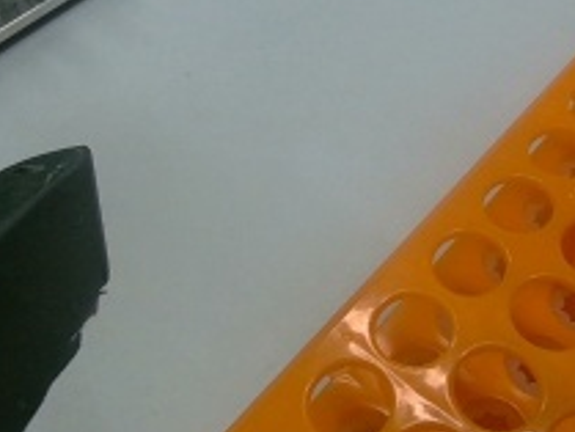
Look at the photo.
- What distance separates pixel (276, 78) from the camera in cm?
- approximately 28.3 centimetres
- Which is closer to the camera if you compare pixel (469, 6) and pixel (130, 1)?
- pixel (469, 6)
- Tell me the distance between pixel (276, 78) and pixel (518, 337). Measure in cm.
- approximately 18.6 centimetres
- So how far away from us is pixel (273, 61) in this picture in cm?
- approximately 29.2 centimetres
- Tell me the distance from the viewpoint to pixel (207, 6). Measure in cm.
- approximately 33.3 centimetres
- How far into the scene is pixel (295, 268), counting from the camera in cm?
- approximately 21.6 centimetres
